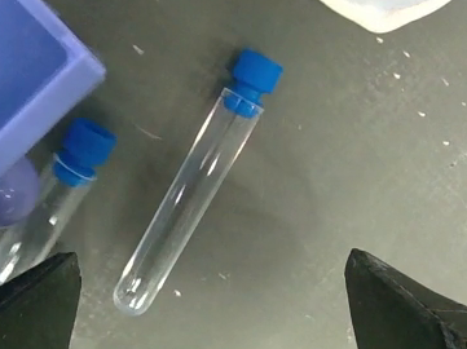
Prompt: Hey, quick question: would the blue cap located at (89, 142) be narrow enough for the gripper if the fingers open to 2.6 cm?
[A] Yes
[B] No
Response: [A] Yes

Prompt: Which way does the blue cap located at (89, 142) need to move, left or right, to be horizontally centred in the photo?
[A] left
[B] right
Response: [B] right

